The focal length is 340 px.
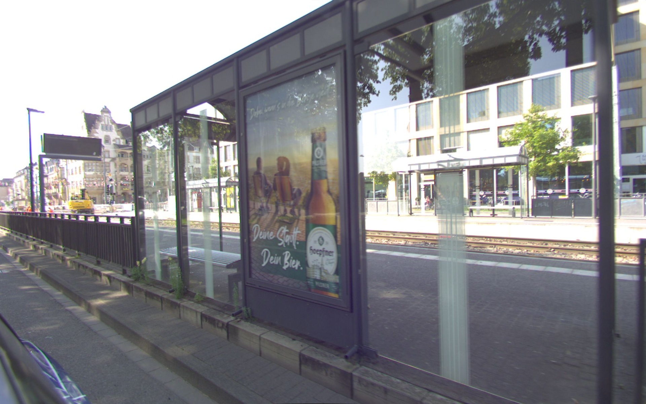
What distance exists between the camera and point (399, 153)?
2199mm

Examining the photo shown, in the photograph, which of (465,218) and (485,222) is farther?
(465,218)

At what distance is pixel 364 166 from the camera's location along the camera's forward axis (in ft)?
7.66

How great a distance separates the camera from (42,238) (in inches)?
396

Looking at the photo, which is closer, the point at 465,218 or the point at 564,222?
the point at 465,218

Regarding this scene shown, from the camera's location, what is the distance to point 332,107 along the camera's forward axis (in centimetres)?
255

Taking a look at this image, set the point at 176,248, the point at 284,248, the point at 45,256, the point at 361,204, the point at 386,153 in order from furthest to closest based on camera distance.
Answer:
the point at 45,256 → the point at 176,248 → the point at 284,248 → the point at 361,204 → the point at 386,153

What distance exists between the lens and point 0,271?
26.4ft

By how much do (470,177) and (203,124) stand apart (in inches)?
116

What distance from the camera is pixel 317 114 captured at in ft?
8.56

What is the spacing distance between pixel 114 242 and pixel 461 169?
5.87 m

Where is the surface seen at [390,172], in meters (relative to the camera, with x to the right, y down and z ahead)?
(0.46, -0.17, 2.11)

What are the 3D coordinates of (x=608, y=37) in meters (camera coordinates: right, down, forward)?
(1.19, -0.65, 1.38)

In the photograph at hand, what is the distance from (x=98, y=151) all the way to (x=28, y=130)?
278 centimetres

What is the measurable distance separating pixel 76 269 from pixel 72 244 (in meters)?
1.15

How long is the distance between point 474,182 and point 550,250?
832 centimetres

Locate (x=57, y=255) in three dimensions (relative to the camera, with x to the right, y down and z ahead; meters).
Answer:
(-6.26, 1.28, 8.05)

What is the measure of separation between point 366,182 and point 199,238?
28.0 feet

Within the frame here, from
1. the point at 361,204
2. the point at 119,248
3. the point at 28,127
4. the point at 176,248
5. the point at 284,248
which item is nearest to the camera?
the point at 361,204

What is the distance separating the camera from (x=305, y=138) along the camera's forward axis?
2734mm

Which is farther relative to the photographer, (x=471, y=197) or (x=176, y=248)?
(x=176, y=248)

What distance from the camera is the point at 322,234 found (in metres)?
13.7

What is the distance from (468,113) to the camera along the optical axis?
6.14 feet
